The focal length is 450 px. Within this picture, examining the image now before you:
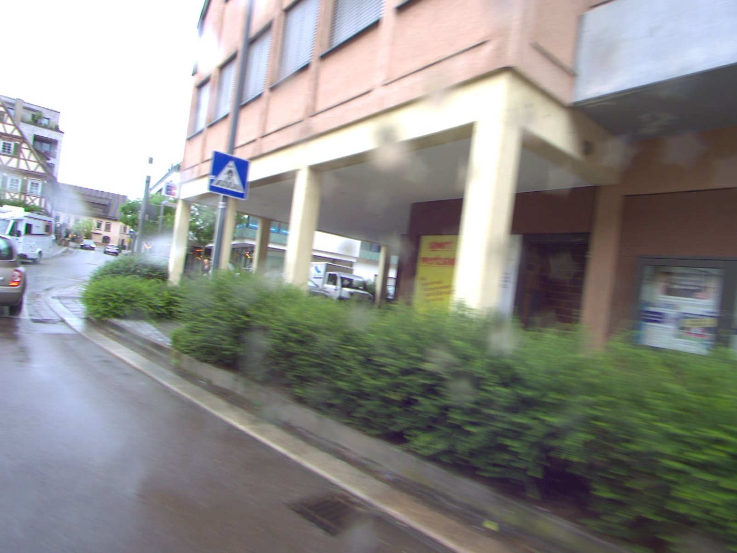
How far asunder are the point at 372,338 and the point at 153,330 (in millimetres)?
5901

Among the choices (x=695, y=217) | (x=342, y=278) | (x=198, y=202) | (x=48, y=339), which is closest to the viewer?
(x=695, y=217)

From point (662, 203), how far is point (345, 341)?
452 centimetres

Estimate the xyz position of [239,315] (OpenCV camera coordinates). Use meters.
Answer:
(-1.51, 0.44, 5.35)

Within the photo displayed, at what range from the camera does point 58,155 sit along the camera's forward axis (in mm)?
65610

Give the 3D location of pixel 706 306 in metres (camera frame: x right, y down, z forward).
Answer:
(3.99, 0.34, 5.28)

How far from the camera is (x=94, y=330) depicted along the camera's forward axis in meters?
8.58

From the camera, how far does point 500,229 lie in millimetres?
4614

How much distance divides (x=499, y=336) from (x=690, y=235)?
3477mm

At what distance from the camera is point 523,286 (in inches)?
288

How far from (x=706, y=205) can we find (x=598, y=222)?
4.17 ft

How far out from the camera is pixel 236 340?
17.8 ft

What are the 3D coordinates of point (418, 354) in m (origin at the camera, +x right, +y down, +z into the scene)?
(0.41, 0.60, 3.63)

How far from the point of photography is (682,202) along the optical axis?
18.2 ft

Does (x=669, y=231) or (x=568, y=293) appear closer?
(x=669, y=231)

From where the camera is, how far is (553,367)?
2.79m

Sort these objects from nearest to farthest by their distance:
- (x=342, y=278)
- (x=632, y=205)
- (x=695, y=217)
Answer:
1. (x=695, y=217)
2. (x=632, y=205)
3. (x=342, y=278)

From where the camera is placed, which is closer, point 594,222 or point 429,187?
point 594,222

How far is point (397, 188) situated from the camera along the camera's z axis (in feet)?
27.8

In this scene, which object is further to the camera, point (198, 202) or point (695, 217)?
point (198, 202)

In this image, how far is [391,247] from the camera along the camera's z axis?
752 inches

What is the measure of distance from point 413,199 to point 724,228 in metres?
5.20

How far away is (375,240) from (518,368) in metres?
14.5
